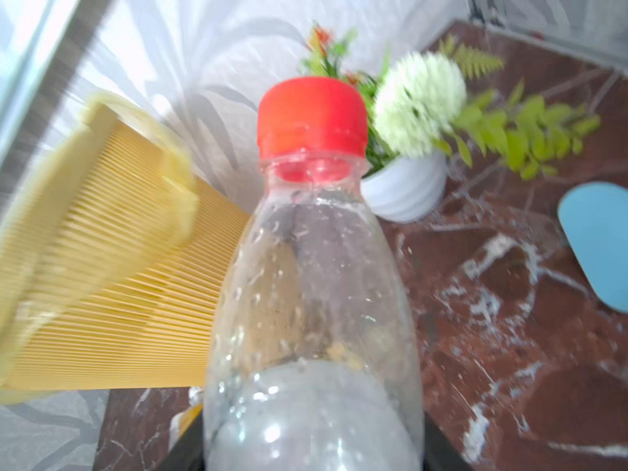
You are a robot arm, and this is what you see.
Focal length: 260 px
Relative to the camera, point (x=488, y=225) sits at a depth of 27.4 cm.
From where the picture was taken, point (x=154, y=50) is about 37.6 cm away.
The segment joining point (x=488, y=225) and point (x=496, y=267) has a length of 4.3 cm.
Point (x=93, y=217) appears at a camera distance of 19.6 cm.
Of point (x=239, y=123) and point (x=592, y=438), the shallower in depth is point (x=592, y=438).
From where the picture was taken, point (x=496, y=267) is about 25.5 cm away.
